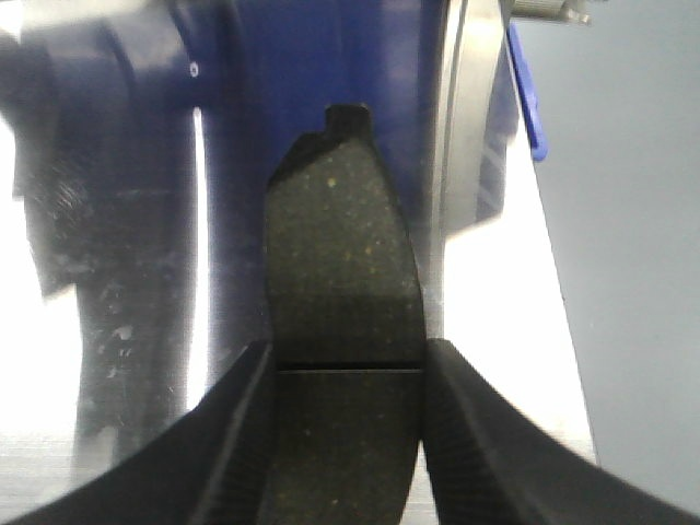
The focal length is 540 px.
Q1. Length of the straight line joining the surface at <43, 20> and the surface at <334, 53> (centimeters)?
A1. 28 centimetres

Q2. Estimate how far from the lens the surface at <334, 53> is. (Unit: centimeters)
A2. 48 centimetres

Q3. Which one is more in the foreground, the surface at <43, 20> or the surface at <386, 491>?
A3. The surface at <386, 491>

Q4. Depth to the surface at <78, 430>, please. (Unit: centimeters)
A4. 31 centimetres

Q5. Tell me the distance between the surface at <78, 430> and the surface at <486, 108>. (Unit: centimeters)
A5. 36 centimetres

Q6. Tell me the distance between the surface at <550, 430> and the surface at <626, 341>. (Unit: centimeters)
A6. 91 centimetres

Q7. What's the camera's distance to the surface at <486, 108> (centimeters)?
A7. 44 centimetres

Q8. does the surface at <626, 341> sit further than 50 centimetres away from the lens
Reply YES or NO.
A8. YES

